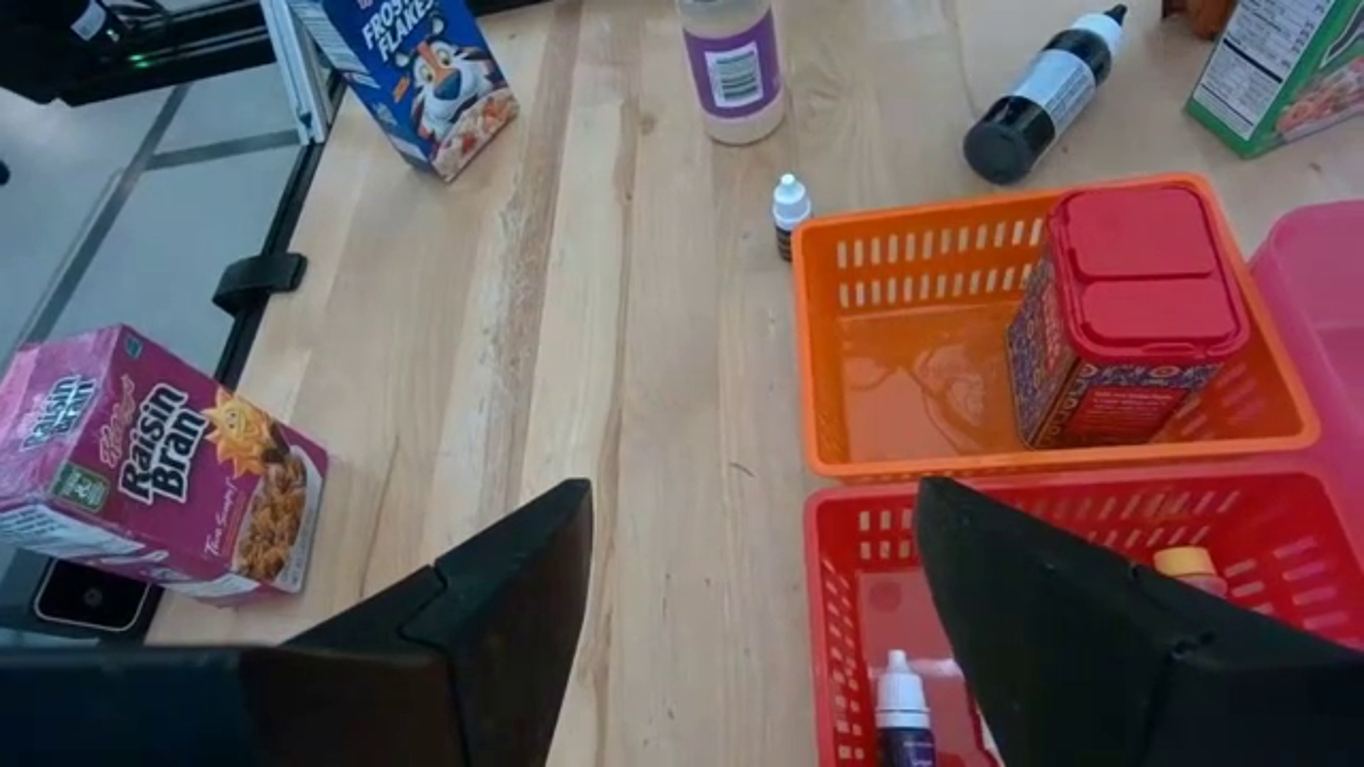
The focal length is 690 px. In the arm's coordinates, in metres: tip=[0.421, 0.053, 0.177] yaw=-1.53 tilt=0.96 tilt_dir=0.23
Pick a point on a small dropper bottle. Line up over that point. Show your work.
Small dropper bottle: at (906, 704)
Going straight down, the gripper lands at: (822, 656)
Gap right in the image ≈ 0.023 m
Gap up in the image ≈ -0.008 m
Image right, in the arm's axes = (cos(yaw), sin(yaw)) = (cos(-1.53), sin(-1.53)) = (0.041, -0.999)
Image up, in the arm's axes = (-sin(yaw), cos(yaw)) = (0.999, 0.041)
Move = gap right * image right + gap up * image up = 0.023 * (0.041, -0.999) + (-0.008) * (0.999, 0.041) = (-0.007, -0.023) m
Goal = tip + move = (0.421, 0.053) + (-0.007, -0.023) = (0.414, 0.030) m
Distance to move = sqrt((-0.007)^2 + (-0.023)^2) = 0.024 m
Lined up to begin with (within 0.02 m)? 0.024 >= 0.02, so no
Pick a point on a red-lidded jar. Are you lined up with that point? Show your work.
Red-lidded jar: at (1124, 320)
Going straight down, the gripper lands at: (822, 656)
Gap right in the image ≈ 0.100 m
Gap up in the image ≈ 0.085 m
Image right, in the arm's axes = (cos(yaw), sin(yaw)) = (cos(-1.53), sin(-1.53)) = (0.041, -0.999)
Image up, in the arm's axes = (-sin(yaw), cos(yaw)) = (0.999, 0.041)
Move = gap right * image right + gap up * image up = 0.100 * (0.041, -0.999) + 0.085 * (0.999, 0.041) = (0.089, -0.096) m
Goal = tip + move = (0.421, 0.053) + (0.089, -0.096) = (0.510, -0.043) m
Distance to move = sqrt(0.089^2 + (-0.096)^2) = 0.131 m
Lined up (within 0.02 m)? 0.131 >= 0.02, so no
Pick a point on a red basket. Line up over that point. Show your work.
Red basket: at (853, 576)
Going straight down, the gripper lands at: (822, 656)
Gap right in the image ≈ 0.011 m
Gap up in the image ≈ 0.040 m
Image right, in the arm's axes = (cos(yaw), sin(yaw)) = (cos(-1.53), sin(-1.53)) = (0.041, -0.999)
Image up, in the arm's axes = (-sin(yaw), cos(yaw)) = (0.999, 0.041)
Move = gap right * image right + gap up * image up = 0.011 * (0.041, -0.999) + 0.040 * (0.999, 0.041) = (0.040, -0.009) m
Goal = tip + move = (0.421, 0.053) + (0.040, -0.009) = (0.461, 0.044) m
Distance to move = sqrt(0.040^2 + (-0.009)^2) = 0.041 m
Lined up to begin with (within 0.02 m)? 0.041 >= 0.02, so no
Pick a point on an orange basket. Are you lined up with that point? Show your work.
Orange basket: at (853, 339)
Going straight down, the gripper lands at: (822, 656)
Gap right in the image ≈ 0.024 m
Gap up in the image ≈ 0.146 m
Image right, in the arm's axes = (cos(yaw), sin(yaw)) = (cos(-1.53), sin(-1.53)) = (0.041, -0.999)
Image up, in the arm's axes = (-sin(yaw), cos(yaw)) = (0.999, 0.041)
Move = gap right * image right + gap up * image up = 0.024 * (0.041, -0.999) + 0.146 * (0.999, 0.041) = (0.147, -0.018) m
Goal = tip + move = (0.421, 0.053) + (0.147, -0.018) = (0.568, 0.035) m
Distance to move = sqrt(0.147^2 + (-0.018)^2) = 0.148 m
Lined up (within 0.02 m)? 0.148 >= 0.02, so no
